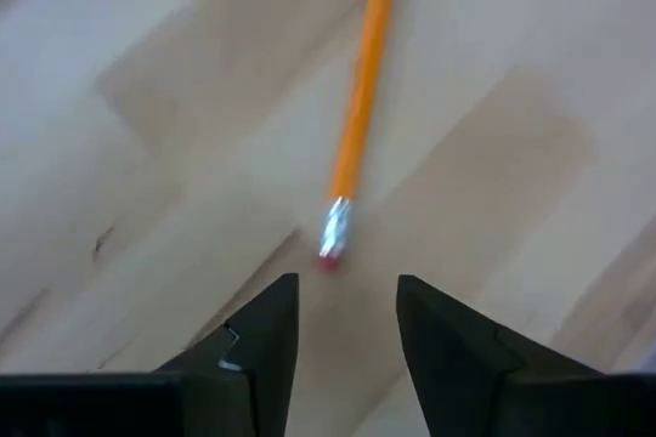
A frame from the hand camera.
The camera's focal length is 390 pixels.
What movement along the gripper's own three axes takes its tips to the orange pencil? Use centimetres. 0.2 centimeters to the left; 1.2 centimeters up; 1.7 centimeters forward
